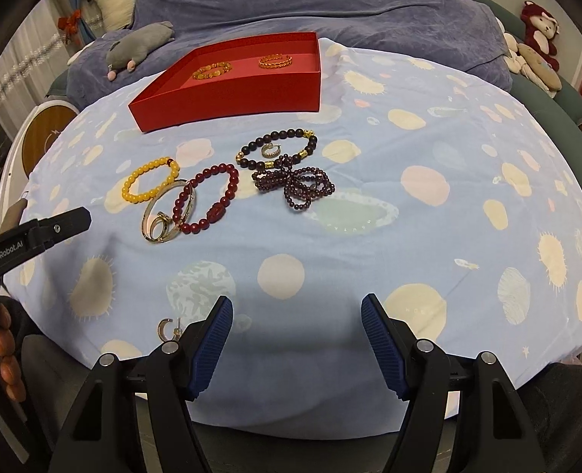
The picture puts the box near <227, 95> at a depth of 216 mm.
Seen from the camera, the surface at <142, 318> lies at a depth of 137 mm.
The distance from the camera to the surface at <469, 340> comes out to 110 mm.
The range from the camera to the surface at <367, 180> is 179 mm.
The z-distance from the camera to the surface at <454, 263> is 138 mm.
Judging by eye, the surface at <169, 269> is 155 mm from the camera.
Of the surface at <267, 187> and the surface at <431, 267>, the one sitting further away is the surface at <267, 187>.
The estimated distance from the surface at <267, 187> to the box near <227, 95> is 130 mm.
